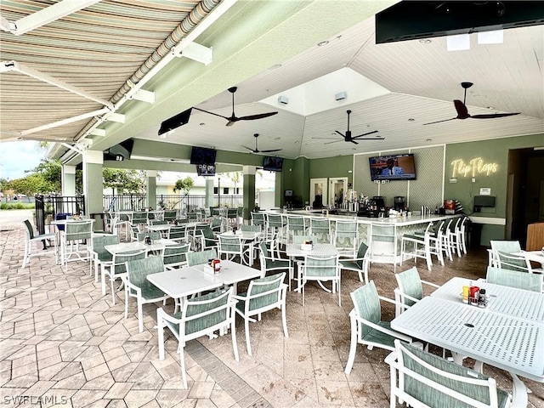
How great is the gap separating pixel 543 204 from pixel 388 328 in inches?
448

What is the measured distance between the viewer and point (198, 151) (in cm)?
1031

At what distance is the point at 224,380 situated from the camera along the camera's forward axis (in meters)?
2.31

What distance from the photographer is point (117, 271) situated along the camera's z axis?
386cm

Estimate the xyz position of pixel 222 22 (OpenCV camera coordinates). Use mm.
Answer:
(-440, -1605, 2453)

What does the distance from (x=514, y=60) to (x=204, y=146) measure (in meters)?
8.87

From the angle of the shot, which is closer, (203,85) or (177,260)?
(203,85)

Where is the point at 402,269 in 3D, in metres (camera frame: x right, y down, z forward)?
(2.72, 1.35, 5.78)

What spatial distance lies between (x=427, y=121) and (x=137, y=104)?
7.29 m

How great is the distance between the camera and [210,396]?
2.13 meters

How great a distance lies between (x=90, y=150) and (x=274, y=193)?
7863 millimetres

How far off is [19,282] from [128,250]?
2.46 metres

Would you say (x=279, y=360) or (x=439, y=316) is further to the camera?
(x=279, y=360)

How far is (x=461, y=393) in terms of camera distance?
1353 millimetres

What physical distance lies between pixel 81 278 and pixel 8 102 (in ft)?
9.69

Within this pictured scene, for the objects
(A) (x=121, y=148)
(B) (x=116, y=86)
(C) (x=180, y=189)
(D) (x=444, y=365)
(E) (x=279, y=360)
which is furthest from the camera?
(C) (x=180, y=189)

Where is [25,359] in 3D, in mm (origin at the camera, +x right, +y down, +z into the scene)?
(-2304, 1456, 2588)

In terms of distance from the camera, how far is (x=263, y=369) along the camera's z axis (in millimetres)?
2465

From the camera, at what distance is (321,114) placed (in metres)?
8.45

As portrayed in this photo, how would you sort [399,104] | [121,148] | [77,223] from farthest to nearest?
1. [121,148]
2. [399,104]
3. [77,223]

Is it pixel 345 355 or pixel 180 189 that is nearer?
pixel 345 355

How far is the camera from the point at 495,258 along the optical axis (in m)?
4.09

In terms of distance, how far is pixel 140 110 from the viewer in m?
4.31
